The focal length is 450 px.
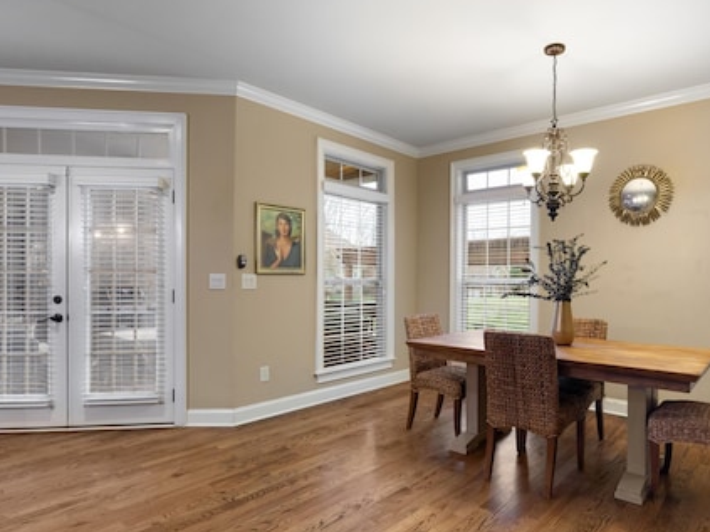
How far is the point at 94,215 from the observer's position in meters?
3.92

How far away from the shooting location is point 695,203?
3.25m

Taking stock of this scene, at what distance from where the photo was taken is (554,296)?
9.10 feet

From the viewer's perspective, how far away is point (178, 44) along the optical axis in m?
3.29

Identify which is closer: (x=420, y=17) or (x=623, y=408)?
(x=420, y=17)

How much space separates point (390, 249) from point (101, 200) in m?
2.64

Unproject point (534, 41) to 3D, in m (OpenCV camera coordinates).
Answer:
(1.17, -1.45, 2.82)

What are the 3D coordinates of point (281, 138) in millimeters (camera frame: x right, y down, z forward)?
(-607, -1111, 4180)

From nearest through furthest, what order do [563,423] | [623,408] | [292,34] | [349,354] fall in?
[563,423]
[292,34]
[623,408]
[349,354]

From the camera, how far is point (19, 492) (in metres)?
2.78

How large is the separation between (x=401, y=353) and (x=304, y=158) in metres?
2.39

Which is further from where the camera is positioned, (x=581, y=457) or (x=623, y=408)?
(x=623, y=408)

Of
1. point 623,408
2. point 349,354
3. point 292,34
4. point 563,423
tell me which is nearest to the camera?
point 563,423

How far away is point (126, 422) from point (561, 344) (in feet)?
11.1

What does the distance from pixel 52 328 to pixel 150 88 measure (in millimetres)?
2002

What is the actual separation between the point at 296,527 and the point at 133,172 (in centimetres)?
299

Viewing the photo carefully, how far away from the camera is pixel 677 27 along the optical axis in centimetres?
251

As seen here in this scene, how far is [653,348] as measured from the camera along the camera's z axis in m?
2.60

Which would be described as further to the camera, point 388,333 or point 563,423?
point 388,333

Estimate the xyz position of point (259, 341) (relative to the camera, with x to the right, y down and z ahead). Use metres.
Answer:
(-0.78, 0.65, 4.01)

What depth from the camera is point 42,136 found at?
396 centimetres

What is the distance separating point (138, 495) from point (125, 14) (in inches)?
108

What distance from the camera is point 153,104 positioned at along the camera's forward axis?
12.9 feet
